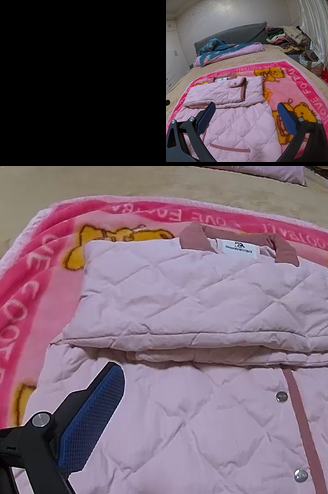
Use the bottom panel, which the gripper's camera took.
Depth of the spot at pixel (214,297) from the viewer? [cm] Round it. Around 31 centimetres.
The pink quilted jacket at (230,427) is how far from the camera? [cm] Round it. Around 25 centimetres.
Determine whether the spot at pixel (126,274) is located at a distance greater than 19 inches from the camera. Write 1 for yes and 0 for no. 0
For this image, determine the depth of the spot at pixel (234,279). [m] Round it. Around 0.33 metres.
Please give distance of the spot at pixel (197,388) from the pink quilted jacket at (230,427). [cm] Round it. Around 6 centimetres.
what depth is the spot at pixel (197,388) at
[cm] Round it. Around 28 centimetres.
